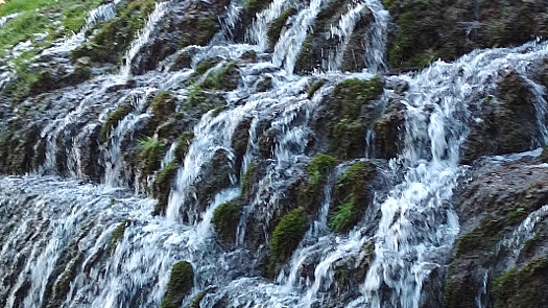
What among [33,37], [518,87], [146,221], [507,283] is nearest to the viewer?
[507,283]

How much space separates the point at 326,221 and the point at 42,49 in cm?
682

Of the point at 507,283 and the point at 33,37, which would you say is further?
the point at 33,37

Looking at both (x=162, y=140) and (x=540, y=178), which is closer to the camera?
(x=540, y=178)

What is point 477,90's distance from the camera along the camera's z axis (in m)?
6.40

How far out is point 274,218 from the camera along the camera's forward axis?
6.43 m

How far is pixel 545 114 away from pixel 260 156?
99.3 inches

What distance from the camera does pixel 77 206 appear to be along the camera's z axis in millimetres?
8089

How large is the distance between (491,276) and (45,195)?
5.36m

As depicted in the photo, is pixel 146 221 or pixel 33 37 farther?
pixel 33 37

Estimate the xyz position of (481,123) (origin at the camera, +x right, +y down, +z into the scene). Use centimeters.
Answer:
(170, -25, 616)

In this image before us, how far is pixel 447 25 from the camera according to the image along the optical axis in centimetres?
735

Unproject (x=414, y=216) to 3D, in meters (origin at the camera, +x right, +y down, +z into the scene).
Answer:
(1.04, 0.46, 5.62)

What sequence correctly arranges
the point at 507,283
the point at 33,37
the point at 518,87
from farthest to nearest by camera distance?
the point at 33,37, the point at 518,87, the point at 507,283

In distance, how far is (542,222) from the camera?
492cm

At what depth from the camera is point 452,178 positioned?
5.86 meters

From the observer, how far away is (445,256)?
5277 millimetres

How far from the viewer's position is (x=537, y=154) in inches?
233

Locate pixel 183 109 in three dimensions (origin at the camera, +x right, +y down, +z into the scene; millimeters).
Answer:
(-938, -469, 8089)

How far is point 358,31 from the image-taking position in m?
7.76

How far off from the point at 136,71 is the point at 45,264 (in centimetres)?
292

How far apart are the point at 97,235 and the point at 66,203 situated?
0.99 m

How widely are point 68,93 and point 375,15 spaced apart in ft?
14.1
